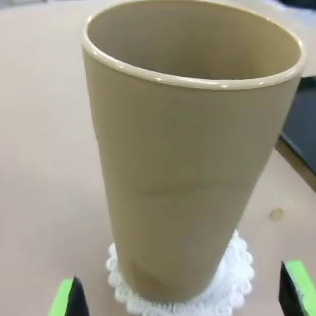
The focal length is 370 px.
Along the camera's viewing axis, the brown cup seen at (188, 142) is 11 centimetres out.
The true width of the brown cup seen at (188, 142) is 7 centimetres.
